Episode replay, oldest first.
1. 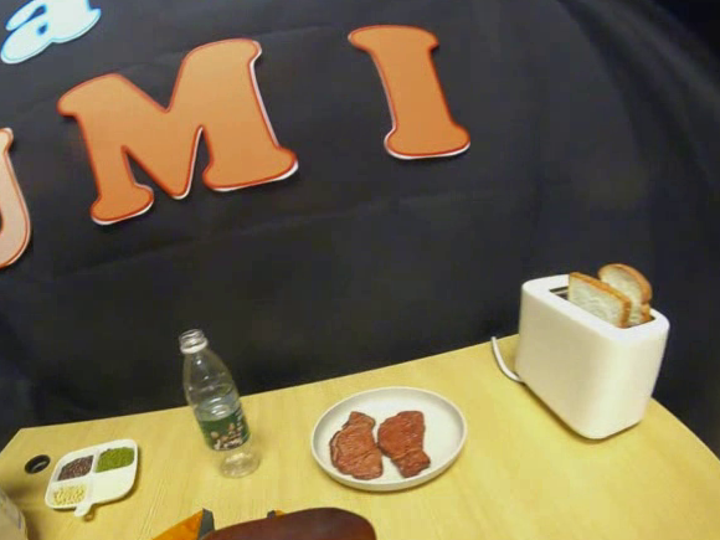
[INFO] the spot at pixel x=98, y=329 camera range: 641 millimetres
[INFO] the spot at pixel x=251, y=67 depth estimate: 559 millimetres
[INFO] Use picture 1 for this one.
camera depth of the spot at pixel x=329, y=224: 652 millimetres
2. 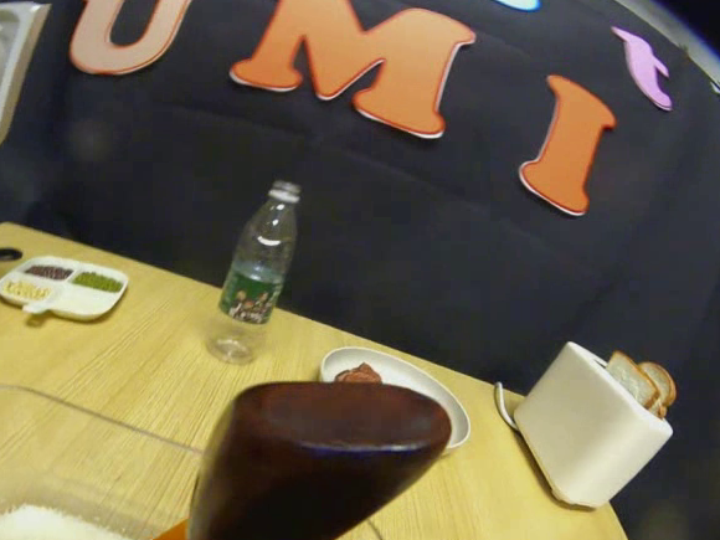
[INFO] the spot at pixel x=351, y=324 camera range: 723 millimetres
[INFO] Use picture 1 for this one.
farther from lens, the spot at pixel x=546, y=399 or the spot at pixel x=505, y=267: the spot at pixel x=505, y=267
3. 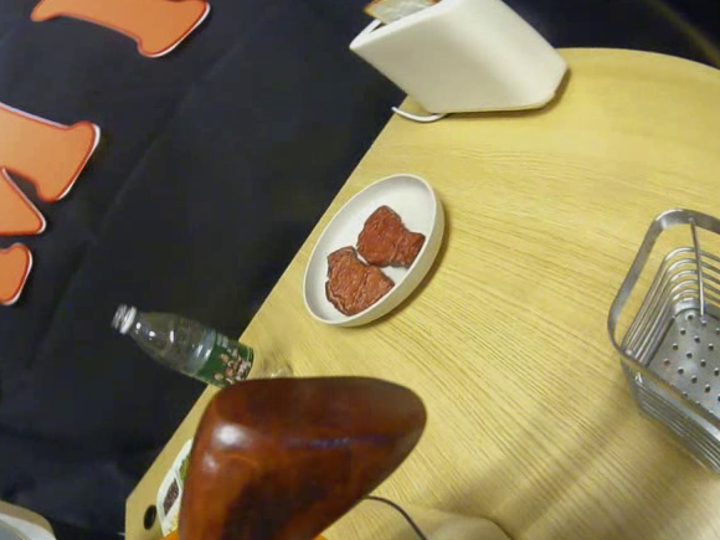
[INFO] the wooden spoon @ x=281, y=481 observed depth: 50 millimetres
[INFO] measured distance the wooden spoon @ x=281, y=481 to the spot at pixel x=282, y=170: 637 millimetres
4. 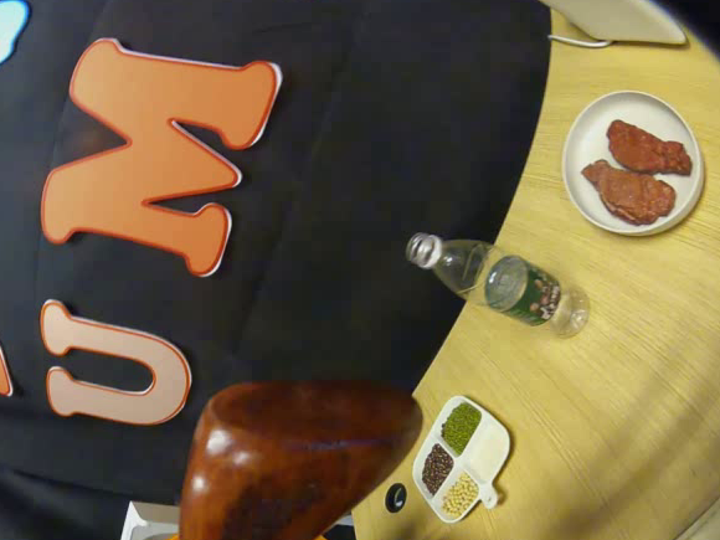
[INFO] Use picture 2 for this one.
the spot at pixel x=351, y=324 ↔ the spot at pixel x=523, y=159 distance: 470 millimetres
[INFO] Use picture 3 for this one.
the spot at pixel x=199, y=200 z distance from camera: 593 millimetres
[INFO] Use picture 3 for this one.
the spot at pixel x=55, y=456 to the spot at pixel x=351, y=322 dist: 949 millimetres
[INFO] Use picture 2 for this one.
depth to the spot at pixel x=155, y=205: 668 millimetres
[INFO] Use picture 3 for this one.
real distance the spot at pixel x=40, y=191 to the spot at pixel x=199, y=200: 264 millimetres
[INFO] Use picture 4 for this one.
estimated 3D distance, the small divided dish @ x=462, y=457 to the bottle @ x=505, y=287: 288 millimetres
